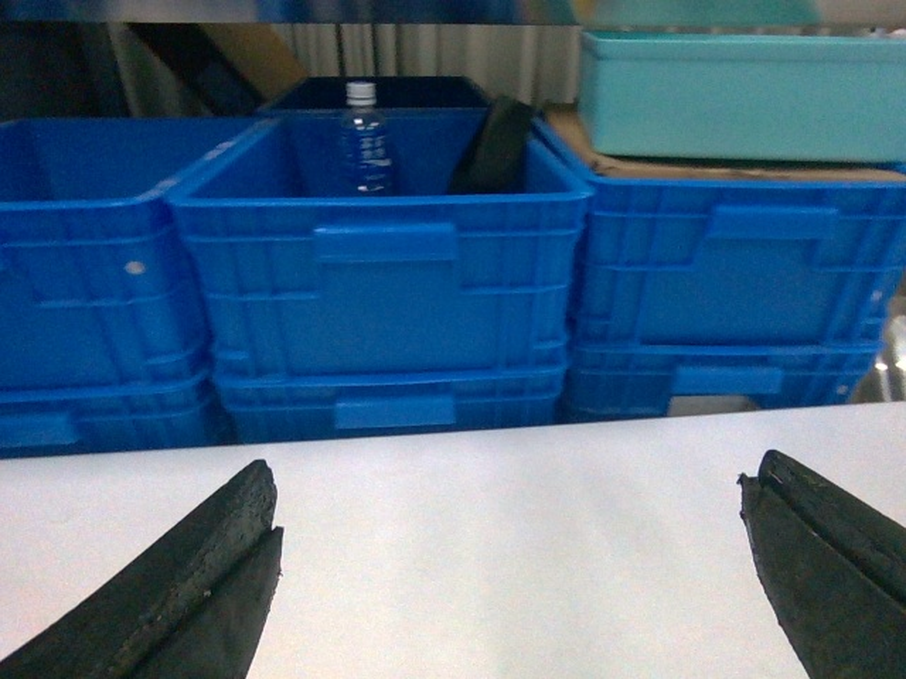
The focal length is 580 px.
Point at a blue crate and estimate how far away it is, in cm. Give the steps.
Pixel: (326, 282)
Edges: (190, 249), (576, 237)
Apparent size = √((576 - 190)² + (249 - 237)²) = 386 px
Actual size ≈ 29.3 cm
Depth = focal length · actual size / apparent size = 580 · 29.3 / 386 = 44.0 cm
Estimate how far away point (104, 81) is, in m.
0.97
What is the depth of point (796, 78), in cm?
50.2
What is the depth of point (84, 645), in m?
0.07
